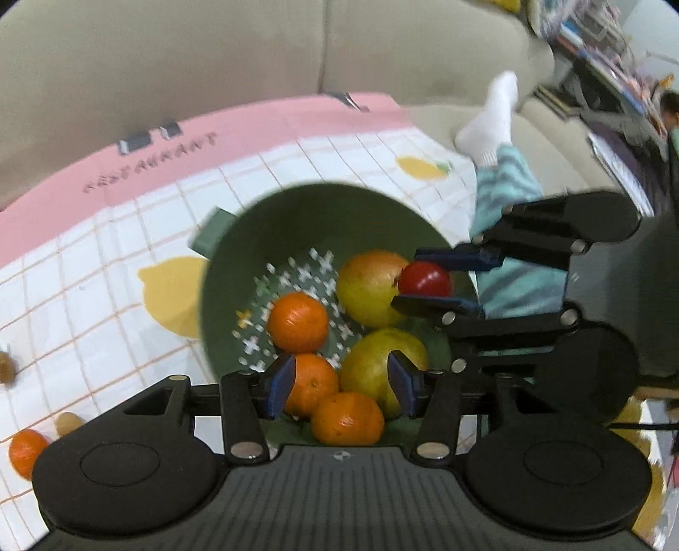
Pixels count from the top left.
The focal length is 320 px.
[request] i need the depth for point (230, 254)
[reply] Approximately 0.191 m.
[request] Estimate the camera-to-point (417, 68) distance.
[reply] Approximately 0.489 m.
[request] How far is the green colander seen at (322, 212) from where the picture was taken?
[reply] Approximately 0.240 m.
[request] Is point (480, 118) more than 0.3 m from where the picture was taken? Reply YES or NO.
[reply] YES.
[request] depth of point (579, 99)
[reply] Approximately 0.822 m.
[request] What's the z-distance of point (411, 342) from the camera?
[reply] Approximately 0.216 m.
